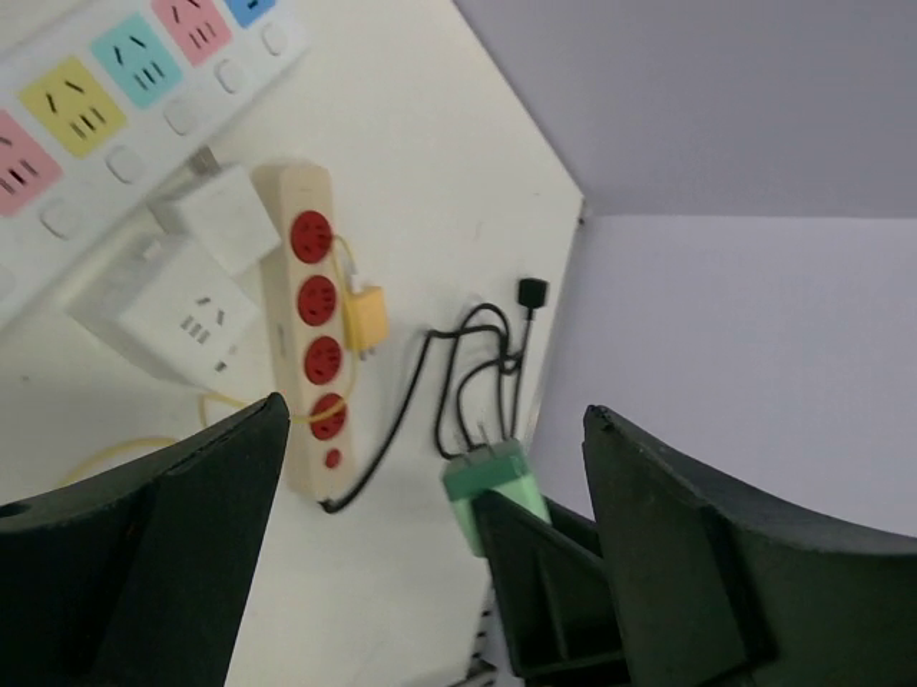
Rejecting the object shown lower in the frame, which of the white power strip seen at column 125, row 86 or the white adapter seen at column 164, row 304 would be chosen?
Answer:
the white power strip
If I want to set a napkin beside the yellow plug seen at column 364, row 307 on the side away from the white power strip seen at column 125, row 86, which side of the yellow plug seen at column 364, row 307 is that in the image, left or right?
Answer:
right
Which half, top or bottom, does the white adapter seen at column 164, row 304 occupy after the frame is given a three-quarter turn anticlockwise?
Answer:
top
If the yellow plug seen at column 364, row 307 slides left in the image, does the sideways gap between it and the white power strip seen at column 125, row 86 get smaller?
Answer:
yes
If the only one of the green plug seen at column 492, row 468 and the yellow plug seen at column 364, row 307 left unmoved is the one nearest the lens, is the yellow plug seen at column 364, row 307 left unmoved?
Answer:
no
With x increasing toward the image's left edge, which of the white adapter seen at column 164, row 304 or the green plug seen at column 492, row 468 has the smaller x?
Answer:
the green plug
